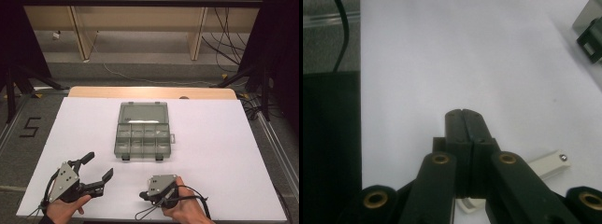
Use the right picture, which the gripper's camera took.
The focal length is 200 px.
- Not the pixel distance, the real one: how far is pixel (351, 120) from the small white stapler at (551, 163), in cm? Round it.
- 17cm
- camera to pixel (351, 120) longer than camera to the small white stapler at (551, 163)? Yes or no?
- yes
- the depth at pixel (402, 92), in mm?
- 149mm
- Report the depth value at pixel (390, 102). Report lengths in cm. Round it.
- 14cm
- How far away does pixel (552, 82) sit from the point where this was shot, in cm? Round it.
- 17cm
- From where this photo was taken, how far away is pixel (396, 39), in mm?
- 175mm
